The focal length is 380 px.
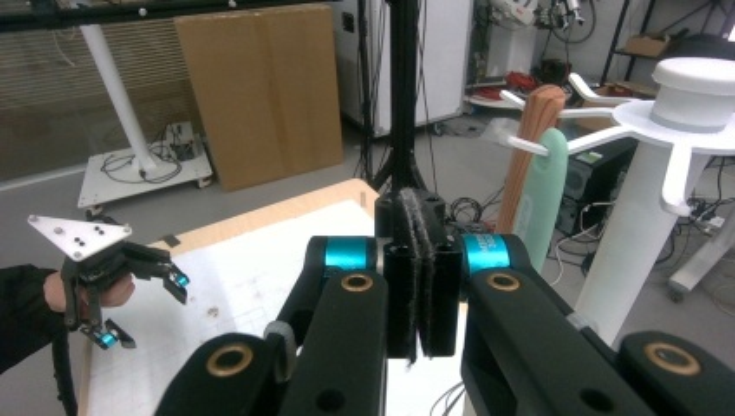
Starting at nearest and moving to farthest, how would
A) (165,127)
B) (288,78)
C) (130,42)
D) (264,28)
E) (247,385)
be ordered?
(247,385) < (264,28) < (288,78) < (130,42) < (165,127)

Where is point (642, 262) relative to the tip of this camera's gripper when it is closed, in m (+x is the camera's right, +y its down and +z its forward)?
(0.092, 0.014, 0.025)

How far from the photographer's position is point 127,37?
210.0cm

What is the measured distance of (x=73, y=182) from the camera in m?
2.276

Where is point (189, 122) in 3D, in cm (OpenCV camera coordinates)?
(-116.8, -55.5, 245.7)

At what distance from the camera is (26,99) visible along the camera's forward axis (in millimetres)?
2089

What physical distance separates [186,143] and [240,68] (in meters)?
0.682

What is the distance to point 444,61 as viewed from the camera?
240.3cm

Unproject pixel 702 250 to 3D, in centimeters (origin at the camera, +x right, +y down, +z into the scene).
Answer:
(131.1, 17.1, 146.6)

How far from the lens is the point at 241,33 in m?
1.746

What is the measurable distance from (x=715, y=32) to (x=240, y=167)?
10.141 feet

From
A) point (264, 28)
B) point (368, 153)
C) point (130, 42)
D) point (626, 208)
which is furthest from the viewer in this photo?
point (130, 42)

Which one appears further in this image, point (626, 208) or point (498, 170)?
point (498, 170)

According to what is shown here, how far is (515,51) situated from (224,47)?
6.950 feet

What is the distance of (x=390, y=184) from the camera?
175.4cm

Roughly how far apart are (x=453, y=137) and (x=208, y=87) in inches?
61.64

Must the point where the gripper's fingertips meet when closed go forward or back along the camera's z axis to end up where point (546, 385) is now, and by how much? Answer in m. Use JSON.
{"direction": "back", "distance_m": 0.065}

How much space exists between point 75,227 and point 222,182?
1.737 m

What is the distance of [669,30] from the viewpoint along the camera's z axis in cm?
258.7

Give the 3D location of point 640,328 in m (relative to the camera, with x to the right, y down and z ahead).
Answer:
(0.930, 0.416, 1.277)

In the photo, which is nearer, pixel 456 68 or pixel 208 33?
pixel 208 33

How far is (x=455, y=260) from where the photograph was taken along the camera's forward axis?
3.09 inches

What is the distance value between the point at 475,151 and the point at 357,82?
86.3 cm

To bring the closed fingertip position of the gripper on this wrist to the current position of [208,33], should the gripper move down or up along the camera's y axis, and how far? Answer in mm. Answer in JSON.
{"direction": "up", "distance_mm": 786}

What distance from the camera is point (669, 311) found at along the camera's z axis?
4.357ft

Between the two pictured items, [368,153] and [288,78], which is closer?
[368,153]

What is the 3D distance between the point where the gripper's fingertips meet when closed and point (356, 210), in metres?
0.698
